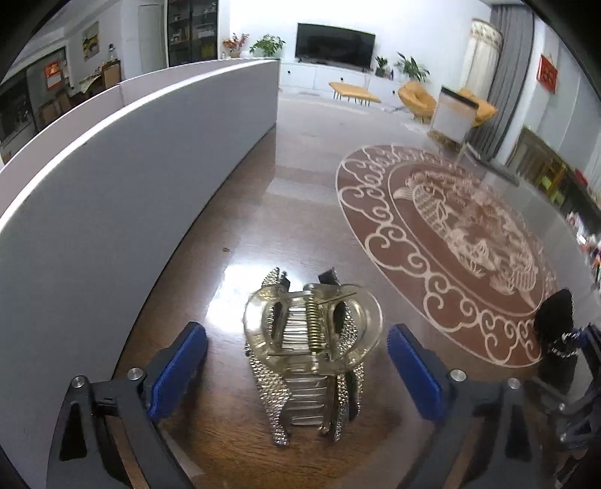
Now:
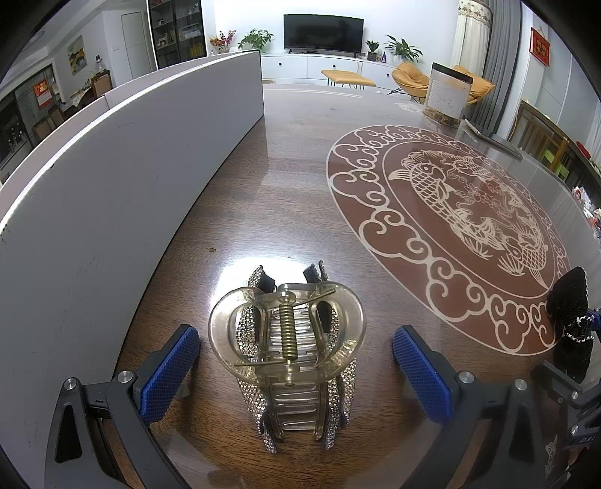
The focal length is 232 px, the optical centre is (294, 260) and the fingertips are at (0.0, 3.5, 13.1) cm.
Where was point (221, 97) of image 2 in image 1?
[242, 102]
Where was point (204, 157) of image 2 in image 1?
[221, 159]
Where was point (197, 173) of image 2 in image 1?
[213, 174]
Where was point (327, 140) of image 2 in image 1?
[336, 154]
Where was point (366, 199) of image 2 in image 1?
[372, 214]
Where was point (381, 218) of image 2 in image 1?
[385, 233]
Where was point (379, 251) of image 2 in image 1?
[383, 263]
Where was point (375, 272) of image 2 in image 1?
[378, 283]
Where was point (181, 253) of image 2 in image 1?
[192, 253]
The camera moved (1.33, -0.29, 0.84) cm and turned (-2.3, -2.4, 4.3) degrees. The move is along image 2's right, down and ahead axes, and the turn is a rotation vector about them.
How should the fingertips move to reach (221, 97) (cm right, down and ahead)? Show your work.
Match in image 1: (242, 102)
Lens distortion: too large to triangulate
Depth ≈ 16.4 cm
Right of the camera ≈ -6.6 cm
Down from the camera ≈ -14.8 cm
Offset = (right, down, depth) - fingertips = (-6.6, -14.8, 16.4) - (0.0, 3.5, 13.1) = (-6.6, -18.3, 3.3) cm
Is that point where the fingertips would close? no
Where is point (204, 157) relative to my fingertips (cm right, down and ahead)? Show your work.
Match in image 1: (221, 159)
Lens distortion: too large to triangulate
Depth ≈ 17.1 cm
Right of the camera ≈ -7.5 cm
Down from the camera ≈ -8.7 cm
Offset = (right, down, depth) - fingertips = (-7.5, -8.7, 17.1) - (0.0, 3.5, 13.1) = (-7.5, -12.2, 4.0) cm
Is that point where the fingertips would close? no
